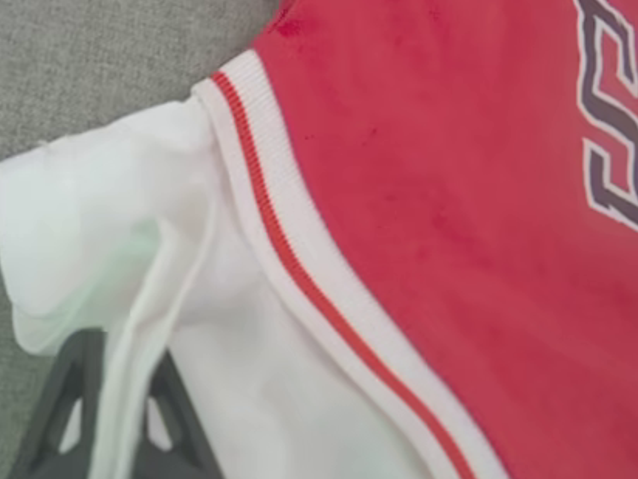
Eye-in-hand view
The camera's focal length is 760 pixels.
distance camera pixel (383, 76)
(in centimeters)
18.5
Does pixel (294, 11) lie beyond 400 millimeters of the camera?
No
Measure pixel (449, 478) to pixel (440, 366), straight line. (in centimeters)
2.4
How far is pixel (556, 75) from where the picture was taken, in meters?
0.216
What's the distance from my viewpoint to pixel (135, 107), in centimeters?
17.0
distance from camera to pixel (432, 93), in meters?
0.192
